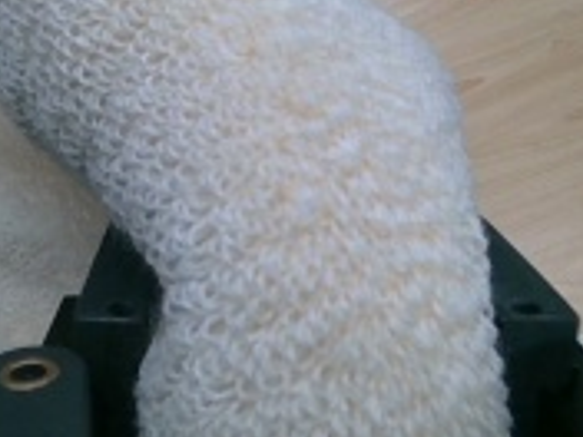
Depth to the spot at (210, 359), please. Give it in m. 0.074
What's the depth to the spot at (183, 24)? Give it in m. 0.082
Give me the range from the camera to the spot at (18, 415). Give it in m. 0.064
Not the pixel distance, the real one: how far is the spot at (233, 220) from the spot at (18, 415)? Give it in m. 0.029
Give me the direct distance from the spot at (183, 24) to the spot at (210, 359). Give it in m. 0.038
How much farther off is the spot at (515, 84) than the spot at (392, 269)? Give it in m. 0.451
